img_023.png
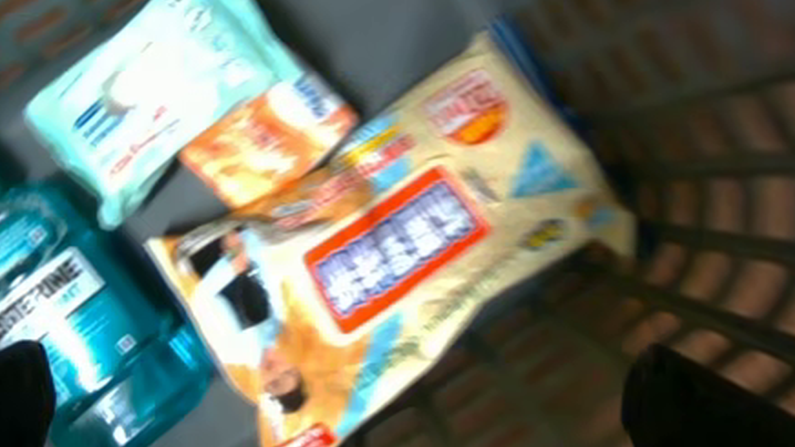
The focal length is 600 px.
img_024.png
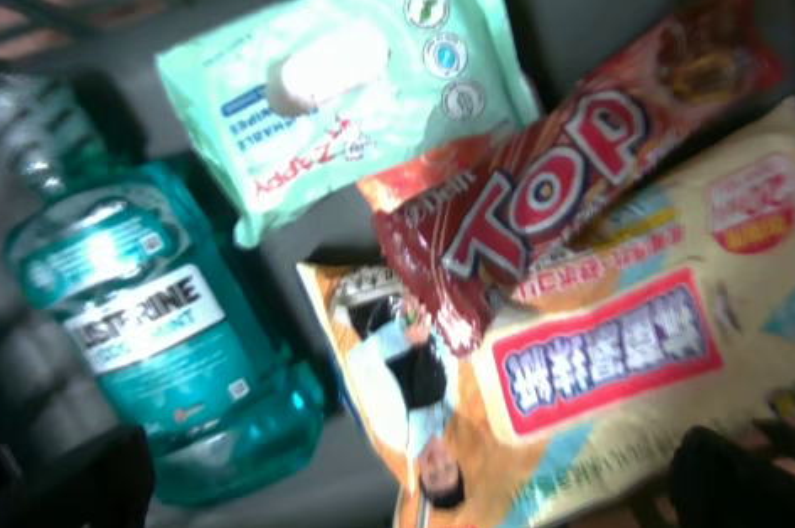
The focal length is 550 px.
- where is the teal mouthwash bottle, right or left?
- left
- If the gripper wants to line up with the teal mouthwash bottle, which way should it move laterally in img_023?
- left
